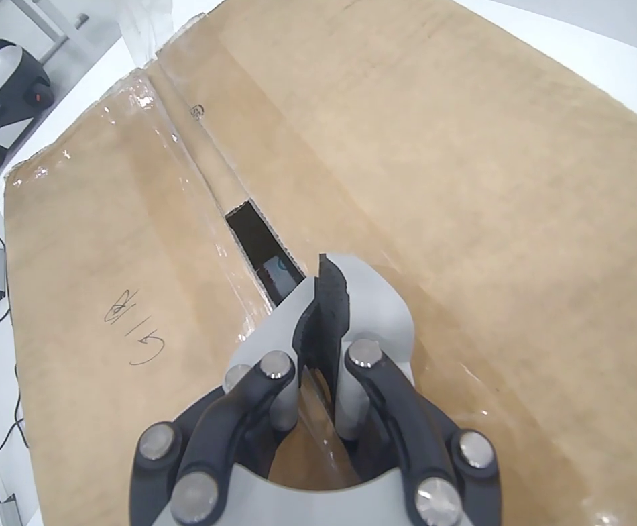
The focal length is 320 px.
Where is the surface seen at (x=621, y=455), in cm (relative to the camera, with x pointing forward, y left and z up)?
(7.8, -8.4, -5.3)

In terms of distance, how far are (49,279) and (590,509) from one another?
0.24 m

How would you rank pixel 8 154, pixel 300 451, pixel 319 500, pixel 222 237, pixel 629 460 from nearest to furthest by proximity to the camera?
pixel 319 500 → pixel 629 460 → pixel 300 451 → pixel 222 237 → pixel 8 154

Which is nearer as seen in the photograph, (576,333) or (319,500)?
(319,500)

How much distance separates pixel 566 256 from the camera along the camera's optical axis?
0.329ft

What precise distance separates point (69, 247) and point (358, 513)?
191 millimetres

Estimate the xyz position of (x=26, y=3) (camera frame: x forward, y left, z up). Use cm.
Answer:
(174.4, 168.0, 150.2)

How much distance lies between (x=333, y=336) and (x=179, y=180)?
0.396 feet

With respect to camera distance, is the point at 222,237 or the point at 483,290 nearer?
the point at 483,290

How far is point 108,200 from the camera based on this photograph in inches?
6.85

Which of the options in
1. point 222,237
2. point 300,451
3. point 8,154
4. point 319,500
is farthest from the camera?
point 8,154

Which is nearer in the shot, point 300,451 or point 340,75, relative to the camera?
point 300,451

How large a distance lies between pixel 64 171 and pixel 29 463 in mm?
1400

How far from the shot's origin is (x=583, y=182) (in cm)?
10.3

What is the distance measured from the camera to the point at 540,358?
0.09m

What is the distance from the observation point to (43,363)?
5.89 inches

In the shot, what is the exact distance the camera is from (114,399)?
13.4 cm

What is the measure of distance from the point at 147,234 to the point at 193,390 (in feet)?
0.27

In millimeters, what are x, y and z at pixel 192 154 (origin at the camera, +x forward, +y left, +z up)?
(169, 67, 56)

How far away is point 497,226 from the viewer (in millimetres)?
111

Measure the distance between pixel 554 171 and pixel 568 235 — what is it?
0.02 m

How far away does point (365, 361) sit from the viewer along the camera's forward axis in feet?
0.26

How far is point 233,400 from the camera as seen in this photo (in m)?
0.07
